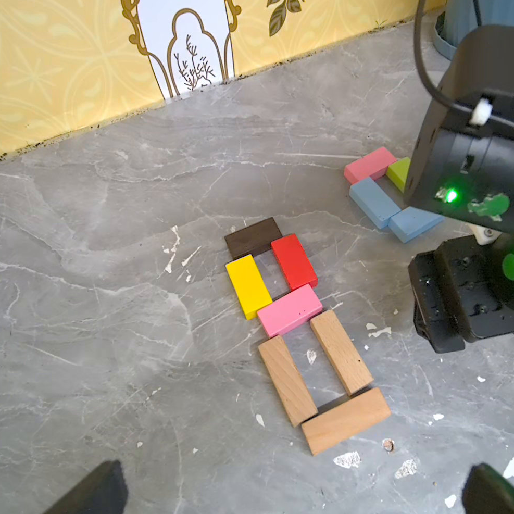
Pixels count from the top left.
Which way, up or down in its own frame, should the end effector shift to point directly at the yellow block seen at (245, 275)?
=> down
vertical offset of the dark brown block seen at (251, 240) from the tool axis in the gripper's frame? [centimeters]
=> down by 4.6cm
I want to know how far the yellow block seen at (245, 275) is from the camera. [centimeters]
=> 36.2cm
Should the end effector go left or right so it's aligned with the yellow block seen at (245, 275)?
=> left
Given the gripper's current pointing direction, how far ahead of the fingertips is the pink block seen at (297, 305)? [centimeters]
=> 23.4cm
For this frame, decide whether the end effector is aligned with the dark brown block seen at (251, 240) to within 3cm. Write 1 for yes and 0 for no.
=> 0
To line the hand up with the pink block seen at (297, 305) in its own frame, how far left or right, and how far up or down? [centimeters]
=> right by 0.9cm / down by 8.5cm
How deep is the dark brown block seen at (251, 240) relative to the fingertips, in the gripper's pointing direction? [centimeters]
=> 30.0cm
